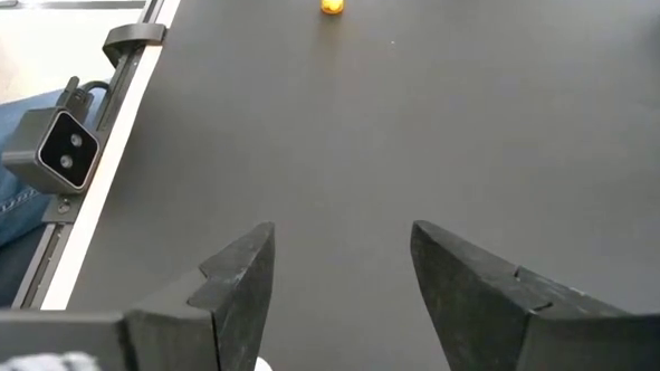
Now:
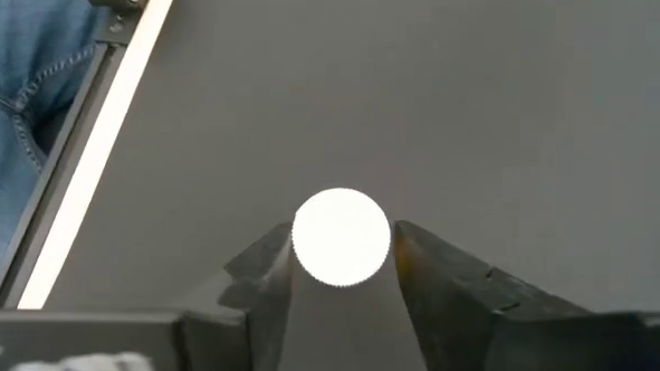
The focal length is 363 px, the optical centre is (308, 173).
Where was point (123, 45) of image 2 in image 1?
[70, 223]
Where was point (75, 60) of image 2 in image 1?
[8, 208]
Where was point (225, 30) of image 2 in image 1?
[156, 199]
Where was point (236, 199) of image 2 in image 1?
hidden
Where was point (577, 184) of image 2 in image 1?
hidden
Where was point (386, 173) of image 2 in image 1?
[291, 300]
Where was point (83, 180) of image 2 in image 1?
hidden
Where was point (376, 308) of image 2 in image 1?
out of view
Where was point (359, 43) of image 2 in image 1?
[260, 199]
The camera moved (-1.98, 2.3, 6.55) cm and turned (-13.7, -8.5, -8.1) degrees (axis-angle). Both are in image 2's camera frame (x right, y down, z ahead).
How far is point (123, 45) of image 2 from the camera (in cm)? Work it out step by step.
In image 1: (70, 223)
Lens distortion: small
Without the rotation = (70, 223) rotated by (13.7, 8.5, 8.1) degrees = (141, 107)
Parallax in y = 107 - 45 = 62 px
Pixels from centre = 107 - 173 = -66 px
Depth = (focal length * move down - pixels from centre * move ahead) / parallax = (363 * 2.3 - (-66) * 6.55) / 62 = (834.9 - (-432.3)) / 62 = 1267.2 / 62 = 20.4 cm
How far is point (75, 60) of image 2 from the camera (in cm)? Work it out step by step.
In image 1: (8, 208)
Lens distortion: small
Without the rotation = (8, 208) rotated by (13.7, 8.5, 8.1) degrees = (89, 86)
Parallax in y = 86 - 60 = 26 px
Pixels from centre = 86 - 173 = -87 px
Depth = (focal length * move down - pixels from centre * move ahead) / parallax = (363 * 2.3 - (-87) * 6.55) / 26 = (834.9 - (-569.85)) / 26 = 1404.75 / 26 = 54.0 cm
